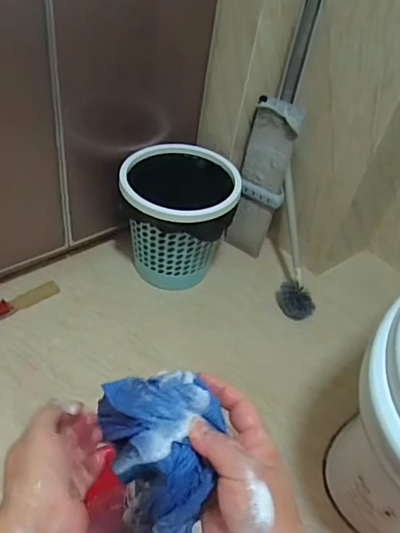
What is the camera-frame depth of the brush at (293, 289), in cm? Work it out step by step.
Opposite edges: (287, 168), (312, 314)
Actual size across the line of sight ≈ 35.4 cm
Apparent size = √((312 − 287)² + (314 − 168)²) = 148 px
Focal length ≈ 460 px
Depth = focal length × actual size / apparent size = 460 × 35.4 / 148 = 110.0 cm
